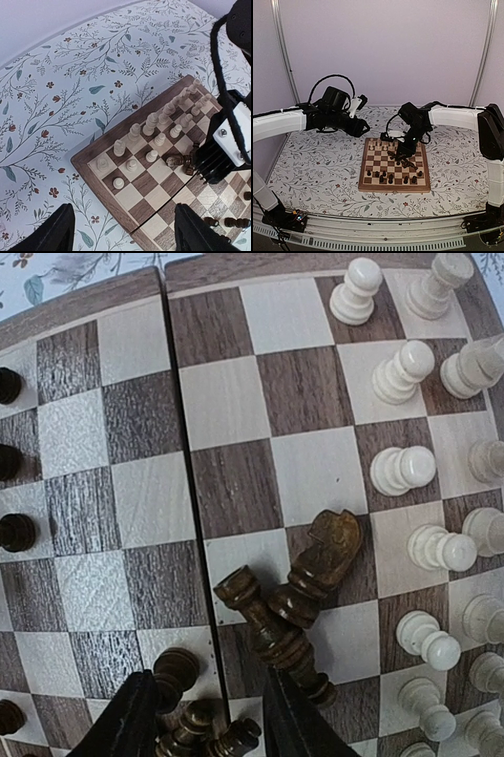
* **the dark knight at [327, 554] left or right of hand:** right
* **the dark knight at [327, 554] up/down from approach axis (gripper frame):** 1 in up
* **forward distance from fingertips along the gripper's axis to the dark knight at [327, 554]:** 1 in
